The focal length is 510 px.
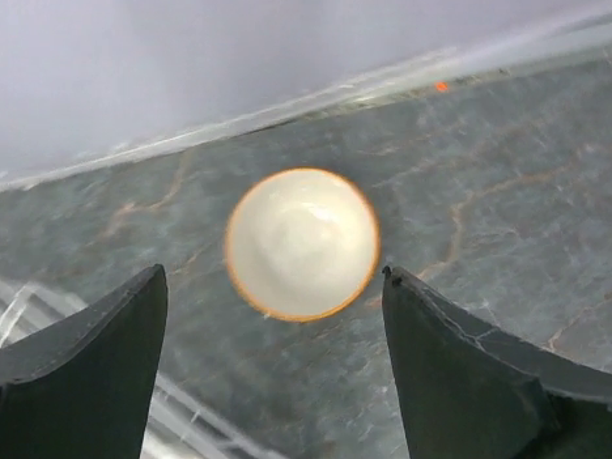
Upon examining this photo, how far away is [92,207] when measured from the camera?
462mm

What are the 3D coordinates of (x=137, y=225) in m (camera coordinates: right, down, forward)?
(-0.151, -0.004, 0.452)

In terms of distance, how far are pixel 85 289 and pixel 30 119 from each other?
0.504 ft

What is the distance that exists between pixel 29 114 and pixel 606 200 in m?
0.446

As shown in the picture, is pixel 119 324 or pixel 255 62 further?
pixel 255 62

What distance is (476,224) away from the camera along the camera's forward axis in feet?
1.354

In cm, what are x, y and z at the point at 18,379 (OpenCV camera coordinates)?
(-4.0, 2.1, 6.9)

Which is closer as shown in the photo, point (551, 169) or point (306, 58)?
point (306, 58)

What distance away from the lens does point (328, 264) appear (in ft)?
1.337

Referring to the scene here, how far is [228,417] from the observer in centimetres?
40.3

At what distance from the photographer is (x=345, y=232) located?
399mm

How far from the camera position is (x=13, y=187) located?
47.4 cm

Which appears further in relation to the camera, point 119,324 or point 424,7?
point 424,7

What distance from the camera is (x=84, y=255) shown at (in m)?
0.452

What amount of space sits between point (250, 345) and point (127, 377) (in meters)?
0.312

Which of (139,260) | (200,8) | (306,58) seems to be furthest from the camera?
(139,260)

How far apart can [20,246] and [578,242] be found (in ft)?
1.576

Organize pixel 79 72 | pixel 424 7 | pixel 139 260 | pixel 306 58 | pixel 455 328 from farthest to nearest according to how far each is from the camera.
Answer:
1. pixel 139 260
2. pixel 306 58
3. pixel 424 7
4. pixel 79 72
5. pixel 455 328

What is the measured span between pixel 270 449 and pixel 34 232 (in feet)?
0.953

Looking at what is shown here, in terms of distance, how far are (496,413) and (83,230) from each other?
17.66 inches

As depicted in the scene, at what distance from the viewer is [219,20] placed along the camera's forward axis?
32.3 centimetres

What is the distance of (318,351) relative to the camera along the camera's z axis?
0.406 meters

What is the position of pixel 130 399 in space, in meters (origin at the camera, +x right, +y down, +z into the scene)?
(-0.039, 0.038, 0.111)
